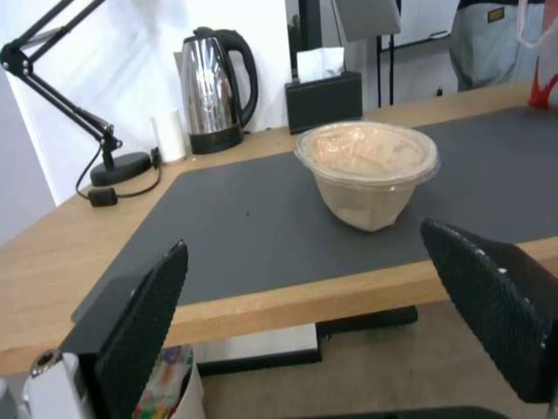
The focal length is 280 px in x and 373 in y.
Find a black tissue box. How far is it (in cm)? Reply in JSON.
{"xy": [332, 99], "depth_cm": 73.5}
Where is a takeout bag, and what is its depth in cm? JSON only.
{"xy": [545, 82], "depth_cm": 55.5}
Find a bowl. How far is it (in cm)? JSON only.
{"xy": [357, 195], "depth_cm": 28.7}
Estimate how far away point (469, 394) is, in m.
1.045
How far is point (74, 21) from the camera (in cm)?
60.5
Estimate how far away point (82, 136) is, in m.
0.885
